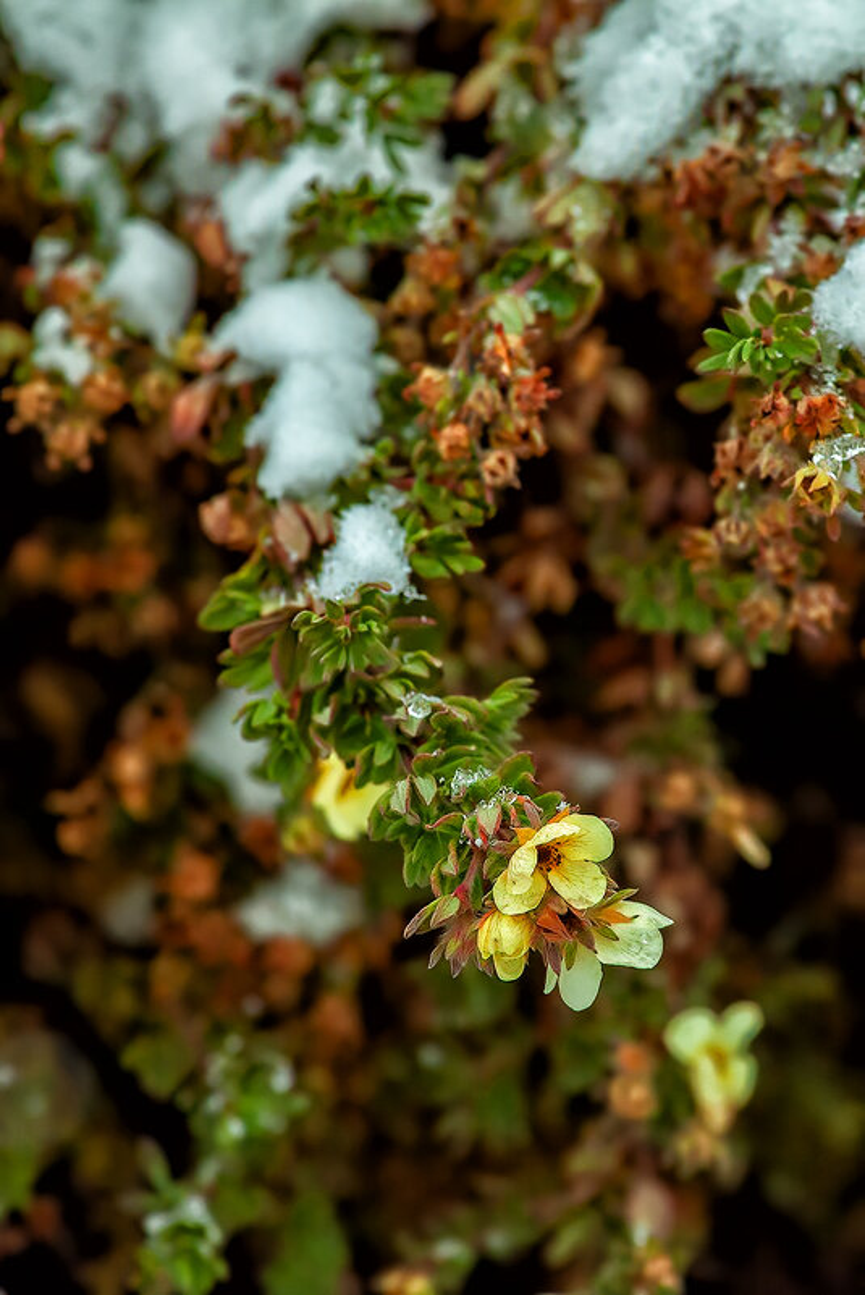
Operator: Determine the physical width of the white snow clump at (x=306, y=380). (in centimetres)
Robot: 3
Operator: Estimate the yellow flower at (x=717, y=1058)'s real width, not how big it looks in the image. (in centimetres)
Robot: 2
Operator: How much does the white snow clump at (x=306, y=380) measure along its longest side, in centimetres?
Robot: 5
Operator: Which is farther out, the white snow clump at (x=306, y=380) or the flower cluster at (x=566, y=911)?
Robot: white snow clump
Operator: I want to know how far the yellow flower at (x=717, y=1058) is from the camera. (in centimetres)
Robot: 49
